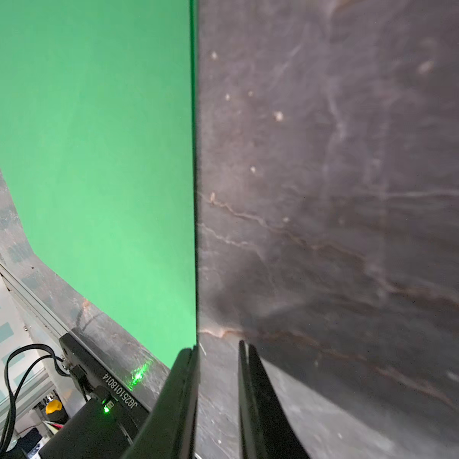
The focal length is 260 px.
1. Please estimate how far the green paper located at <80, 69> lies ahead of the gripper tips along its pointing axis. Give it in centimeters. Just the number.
4.9
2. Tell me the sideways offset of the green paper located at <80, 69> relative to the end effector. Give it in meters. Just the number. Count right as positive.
-0.052
